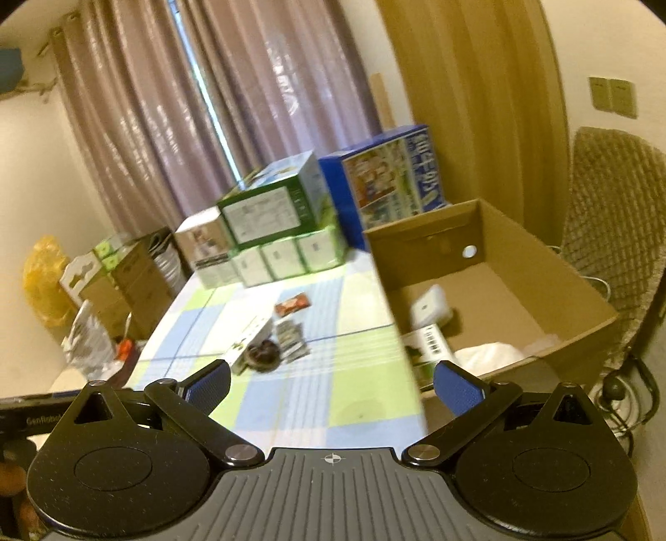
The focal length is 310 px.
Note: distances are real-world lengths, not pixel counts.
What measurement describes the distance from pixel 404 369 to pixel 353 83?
1.418 meters

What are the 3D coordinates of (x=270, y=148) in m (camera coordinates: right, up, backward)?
(-0.313, 0.725, -1.494)

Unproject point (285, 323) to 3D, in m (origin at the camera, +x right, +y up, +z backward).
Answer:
(-0.079, -0.063, -0.542)

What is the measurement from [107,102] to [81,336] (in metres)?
1.396

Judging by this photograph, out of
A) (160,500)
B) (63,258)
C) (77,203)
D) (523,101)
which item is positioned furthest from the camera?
(77,203)

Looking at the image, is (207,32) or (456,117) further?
(207,32)

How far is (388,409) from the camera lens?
1.209 feet

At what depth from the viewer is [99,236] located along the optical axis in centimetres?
172.8

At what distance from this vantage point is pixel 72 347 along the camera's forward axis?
0.961 meters

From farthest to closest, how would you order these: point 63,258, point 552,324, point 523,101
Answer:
point 63,258 > point 523,101 > point 552,324

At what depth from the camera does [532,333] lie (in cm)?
37.6

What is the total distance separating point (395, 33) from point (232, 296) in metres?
0.781

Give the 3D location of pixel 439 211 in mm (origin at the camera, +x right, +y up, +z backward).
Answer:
(176, 125, -478)

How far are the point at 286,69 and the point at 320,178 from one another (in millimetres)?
954

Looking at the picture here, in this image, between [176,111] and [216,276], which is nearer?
[216,276]

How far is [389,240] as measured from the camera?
0.504 metres

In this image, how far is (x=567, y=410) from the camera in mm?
66

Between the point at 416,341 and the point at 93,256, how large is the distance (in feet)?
5.895

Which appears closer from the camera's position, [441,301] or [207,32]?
[441,301]

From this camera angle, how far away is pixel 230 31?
3.739 ft

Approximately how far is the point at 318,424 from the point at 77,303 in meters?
1.507

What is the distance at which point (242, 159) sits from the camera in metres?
1.513

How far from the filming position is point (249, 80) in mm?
1301
